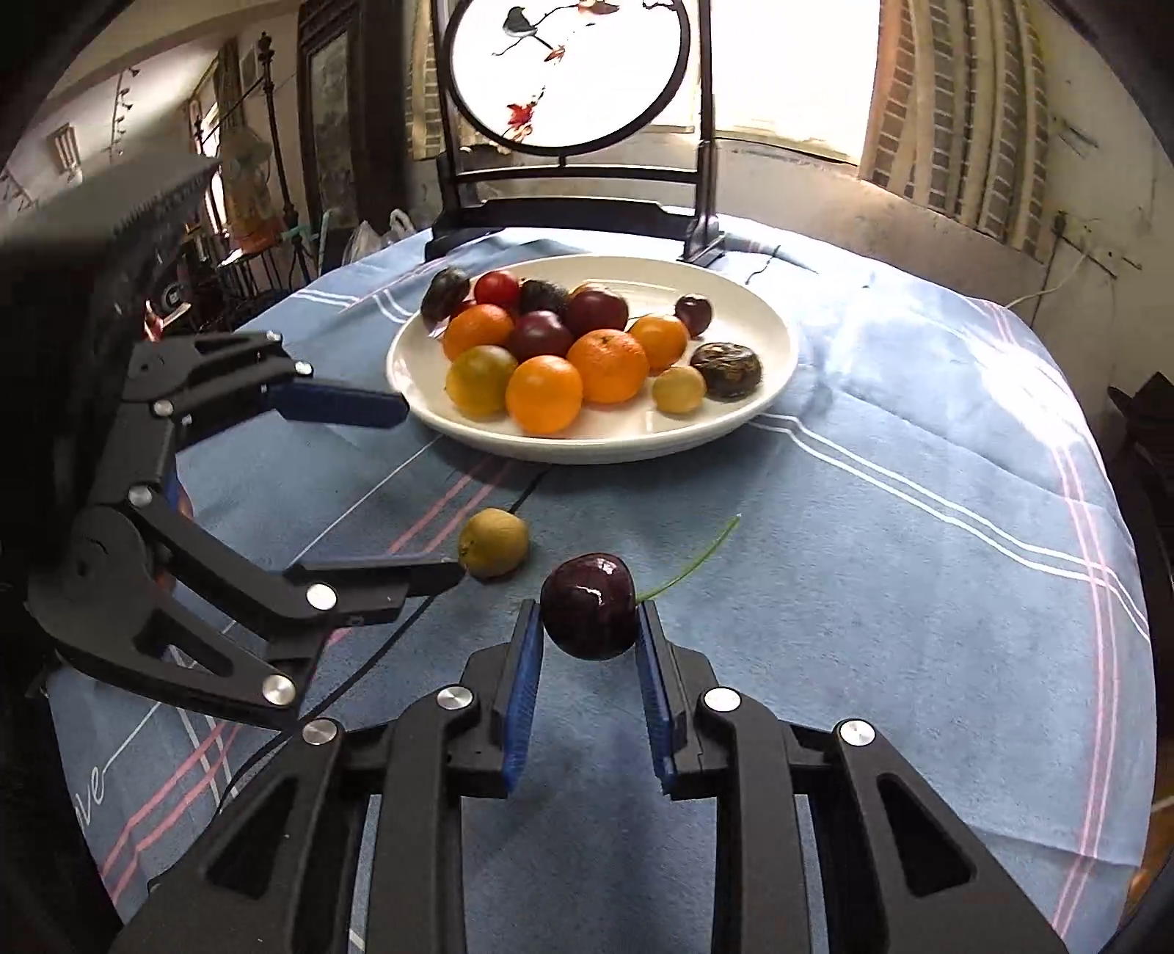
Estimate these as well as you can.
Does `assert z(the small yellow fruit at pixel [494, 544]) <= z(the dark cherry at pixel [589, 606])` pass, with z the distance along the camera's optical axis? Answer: no
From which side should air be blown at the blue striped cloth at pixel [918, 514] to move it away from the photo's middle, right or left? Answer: left
